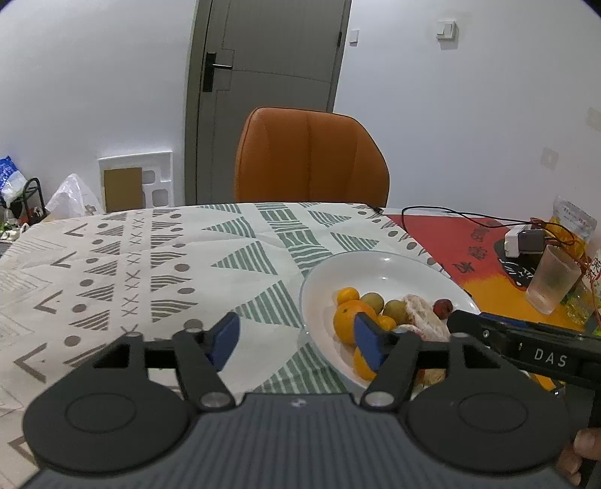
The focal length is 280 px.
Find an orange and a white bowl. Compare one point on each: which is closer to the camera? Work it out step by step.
Orange: pixel (345, 313), depth ≈ 24.9 cm
White bowl: pixel (393, 275), depth ≈ 33.0 cm
Comparison: 24.9 < 33.0
Answer: orange
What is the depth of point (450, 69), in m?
0.78
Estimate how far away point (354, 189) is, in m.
0.83
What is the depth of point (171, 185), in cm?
150.9
